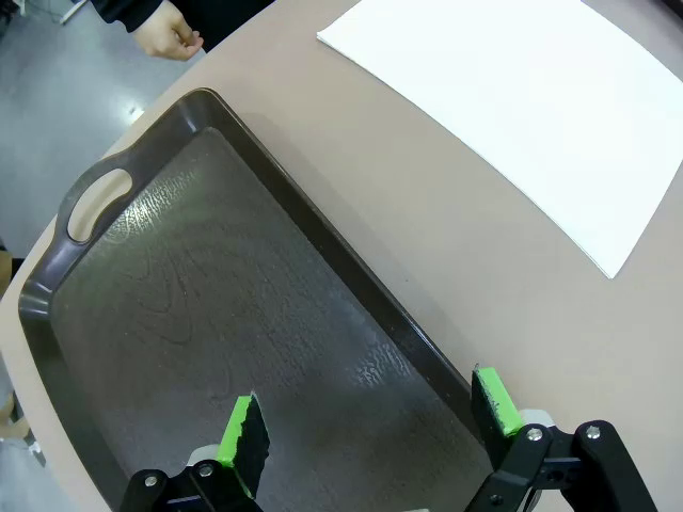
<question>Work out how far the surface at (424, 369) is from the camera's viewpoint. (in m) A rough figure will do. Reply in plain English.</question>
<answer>Approximately 0.21 metres.</answer>
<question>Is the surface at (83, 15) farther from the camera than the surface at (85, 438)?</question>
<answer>yes</answer>
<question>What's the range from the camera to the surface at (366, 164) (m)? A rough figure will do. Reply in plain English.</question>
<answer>It's about 0.26 metres away.</answer>
